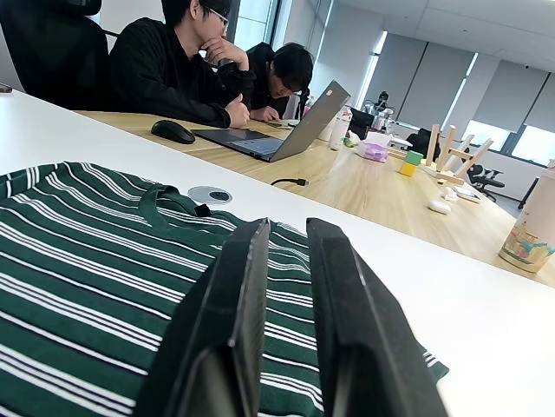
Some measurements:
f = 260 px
**Depth estimate for the spot at (x=103, y=247), please. Measure in m.**
about 0.223 m

**Depth estimate for the spot at (x=86, y=329), please. Measure in m.**
about 0.156 m

**Depth estimate for the spot at (x=297, y=399), please. Measure in m.**
about 0.154 m

**Depth estimate for the spot at (x=95, y=220), please. Measure in m.**
about 0.253 m

**Depth estimate for the spot at (x=277, y=166), please. Measure in m.**
about 0.690 m

**Depth estimate for the spot at (x=277, y=183), please. Measure in m.**
about 0.564 m

**Distance of the spot at (x=442, y=359) from the lens in m?**
about 0.221 m

**How far from the spot at (x=297, y=399) is the spot at (x=86, y=329) in m?**
about 0.131 m

